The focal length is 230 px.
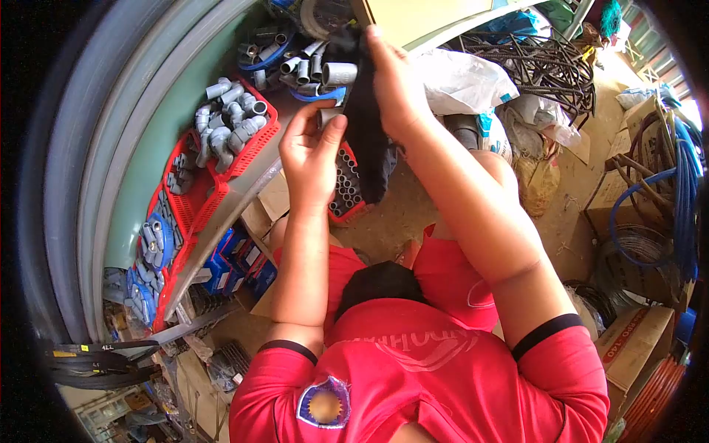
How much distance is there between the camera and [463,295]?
1.135 ft

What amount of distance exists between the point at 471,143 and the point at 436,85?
0.233 meters

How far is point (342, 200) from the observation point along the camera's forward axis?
0.820 metres

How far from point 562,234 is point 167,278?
71.03 inches

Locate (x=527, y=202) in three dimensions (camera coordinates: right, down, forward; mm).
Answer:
(807, -126, 928)

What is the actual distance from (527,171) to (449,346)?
1013 mm

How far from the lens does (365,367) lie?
0.718 ft

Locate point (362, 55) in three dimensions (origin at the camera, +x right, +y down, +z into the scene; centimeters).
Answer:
(-0.4, -18.3, 19.1)

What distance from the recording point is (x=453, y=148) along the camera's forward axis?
9.04 inches

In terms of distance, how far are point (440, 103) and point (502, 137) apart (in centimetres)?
31.4

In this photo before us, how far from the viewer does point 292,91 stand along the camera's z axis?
0.405 meters

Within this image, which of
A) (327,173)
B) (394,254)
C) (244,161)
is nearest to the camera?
(327,173)

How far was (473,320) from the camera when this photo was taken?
1.135ft

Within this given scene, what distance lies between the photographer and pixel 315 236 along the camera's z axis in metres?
0.303

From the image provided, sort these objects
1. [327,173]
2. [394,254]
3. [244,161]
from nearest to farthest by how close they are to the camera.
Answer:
[327,173], [244,161], [394,254]

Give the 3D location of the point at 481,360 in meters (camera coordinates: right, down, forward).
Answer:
(0.130, 0.151, 0.201)

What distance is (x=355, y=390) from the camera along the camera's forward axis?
0.612 ft

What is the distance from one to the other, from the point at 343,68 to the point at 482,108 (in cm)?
59.5

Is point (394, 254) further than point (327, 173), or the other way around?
point (394, 254)

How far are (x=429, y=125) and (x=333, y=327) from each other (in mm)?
434

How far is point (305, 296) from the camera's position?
0.335 m

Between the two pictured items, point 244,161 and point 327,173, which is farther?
point 244,161
